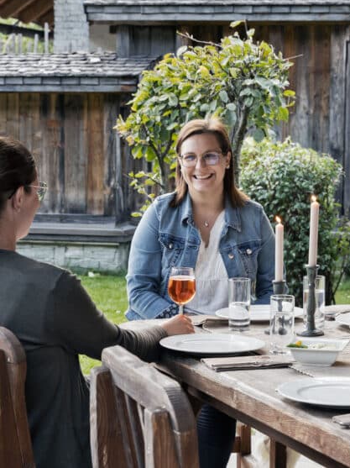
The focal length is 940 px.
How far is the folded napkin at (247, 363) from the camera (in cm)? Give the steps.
Edges: (205, 365), (293, 360)
Actual span ≈ 24.9 cm
Span in the image = sqrt((293 - 205)^2 + (365 - 360)^2) = 88 px
Distance from the camera = focal length * actual span / span in the image = 940 * 24.9 / 88 = 266.0 cm
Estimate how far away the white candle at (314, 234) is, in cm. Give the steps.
Edges: (315, 195), (312, 266)
Actual span ≈ 21.6 cm
Span in the image = sqrt((315 - 312)^2 + (266 - 195)^2) = 71 px
Distance from the camera = focal length * actual span / span in the image = 940 * 21.6 / 71 = 286.0 cm
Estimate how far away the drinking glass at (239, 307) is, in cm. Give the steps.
Edges: (240, 277), (239, 331)
Actual span ≈ 17.8 cm
Span in the image = sqrt((240 - 239)^2 + (331 - 277)^2) = 54 px
Distance from the camera = focal length * actual span / span in the image = 940 * 17.8 / 54 = 309.9 cm
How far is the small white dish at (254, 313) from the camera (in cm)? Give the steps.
Edges: (215, 313), (304, 313)
Actual span ≈ 31.9 cm
Span in the image = 304 - 215 = 89 px
Distance from the camera = focal length * actual span / span in the image = 940 * 31.9 / 89 = 336.9 cm
